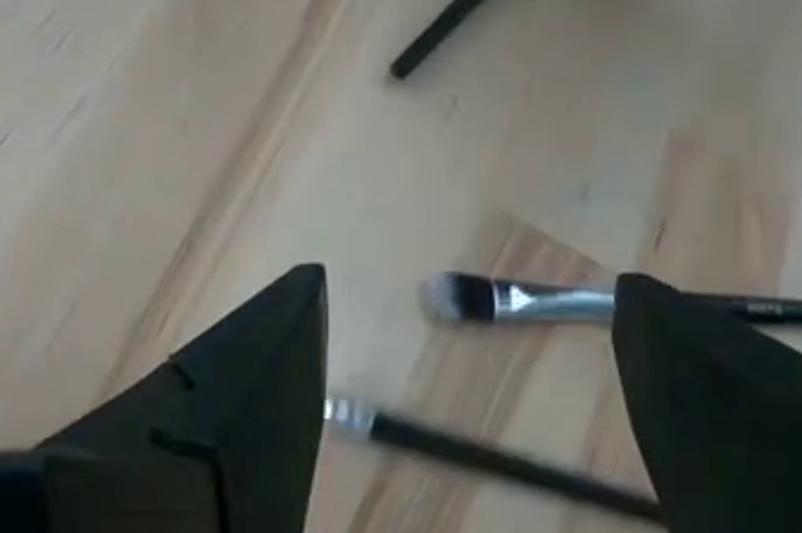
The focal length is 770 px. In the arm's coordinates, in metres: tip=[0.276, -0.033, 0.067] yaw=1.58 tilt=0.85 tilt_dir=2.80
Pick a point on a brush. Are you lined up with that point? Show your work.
Brush: pixel (465, 296)
Where the gripper would land, going straight down: (349, 376)
Gap right in the image ~ 0.027 m
Gap up in the image ~ 0.020 m
Image right, in the arm's axes = (cos(yaw), sin(yaw)) = (cos(1.58), sin(1.58)) = (-0.009, 1.000)
Image up, in the arm's axes = (-sin(yaw), cos(yaw)) = (-1.000, -0.009)
Move = gap right * image right + gap up * image up = 0.027 * (-0.009, 1.000) + 0.020 * (-1.000, -0.009) = (-0.020, 0.027) m
New position = tip + move = (0.276, -0.033) + (-0.020, 0.027) = (0.256, -0.006) m
Distance to move = sqrt((-0.020)**2 + 0.027**2) = 0.034 m
Lined up (within 0.02 m)? 0.034 >= 0.02, so no
